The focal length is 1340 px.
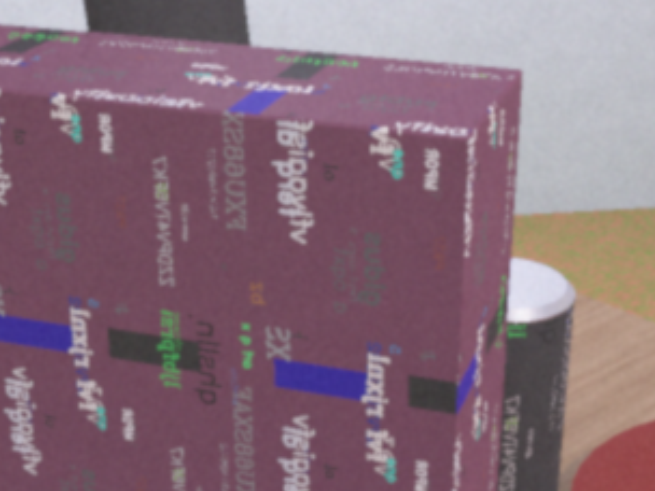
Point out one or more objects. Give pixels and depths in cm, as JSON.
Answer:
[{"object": "box", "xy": [164, 405], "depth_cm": 36.3}]

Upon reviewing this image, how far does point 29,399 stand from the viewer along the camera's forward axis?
378mm

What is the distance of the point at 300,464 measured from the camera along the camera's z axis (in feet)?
1.166

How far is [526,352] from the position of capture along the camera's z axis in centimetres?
59.3

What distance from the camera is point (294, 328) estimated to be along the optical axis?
0.340 metres

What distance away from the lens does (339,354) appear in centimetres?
33.9
